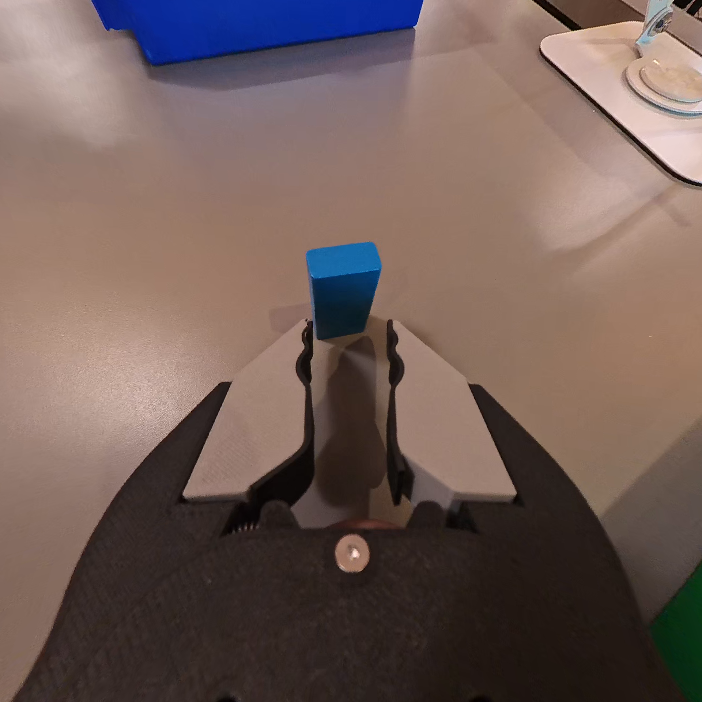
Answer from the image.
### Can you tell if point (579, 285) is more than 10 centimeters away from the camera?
yes

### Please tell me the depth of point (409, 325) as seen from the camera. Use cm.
The depth is 18.0 centimeters.

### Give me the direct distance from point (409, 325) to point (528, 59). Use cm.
About 33.7 centimeters apart.

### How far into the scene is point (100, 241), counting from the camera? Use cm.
18.7 centimeters or so.

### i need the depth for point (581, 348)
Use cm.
Point (581, 348) sits about 18.1 centimeters away.

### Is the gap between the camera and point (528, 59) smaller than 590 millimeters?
yes

